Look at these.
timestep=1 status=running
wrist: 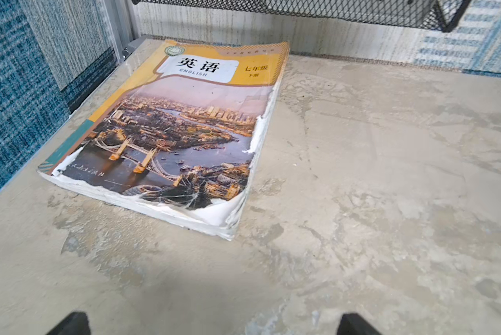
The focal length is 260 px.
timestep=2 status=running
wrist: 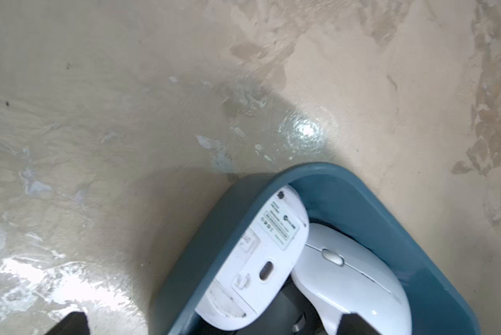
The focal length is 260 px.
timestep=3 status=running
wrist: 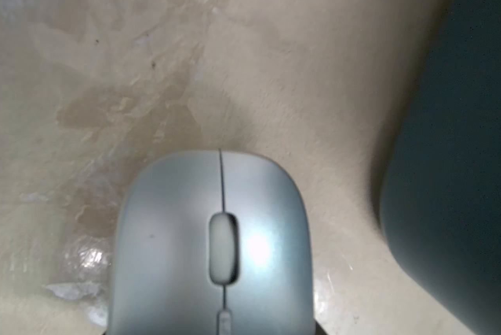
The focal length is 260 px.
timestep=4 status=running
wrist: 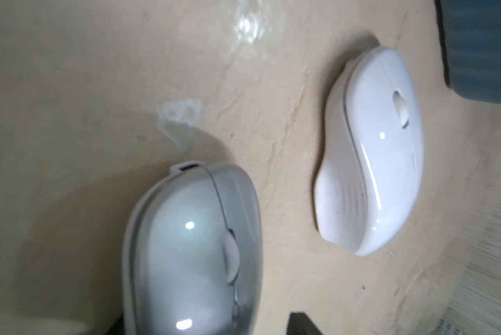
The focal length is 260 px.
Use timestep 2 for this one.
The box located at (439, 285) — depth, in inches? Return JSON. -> {"result_in": 7.1}
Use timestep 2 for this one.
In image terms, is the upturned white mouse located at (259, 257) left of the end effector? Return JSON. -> {"result": false}
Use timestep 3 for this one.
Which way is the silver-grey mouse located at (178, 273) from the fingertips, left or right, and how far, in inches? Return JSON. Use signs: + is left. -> {"left_in": 0.4}
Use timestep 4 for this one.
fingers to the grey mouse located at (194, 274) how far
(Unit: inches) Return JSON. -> {"result_in": 1.5}
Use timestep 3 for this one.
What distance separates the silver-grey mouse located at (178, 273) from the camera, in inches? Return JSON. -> {"result_in": 2.6}
